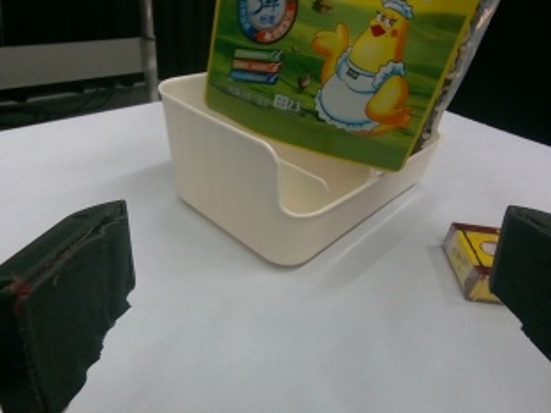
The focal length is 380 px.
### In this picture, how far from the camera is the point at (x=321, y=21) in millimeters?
Roughly 227 millimetres.

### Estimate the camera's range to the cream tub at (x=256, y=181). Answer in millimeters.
Roughly 223 millimetres.

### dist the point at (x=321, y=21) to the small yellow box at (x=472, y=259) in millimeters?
Roughly 181 millimetres.

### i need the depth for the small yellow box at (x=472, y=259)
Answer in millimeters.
Roughly 254 millimetres.

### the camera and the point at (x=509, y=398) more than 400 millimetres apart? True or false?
False.

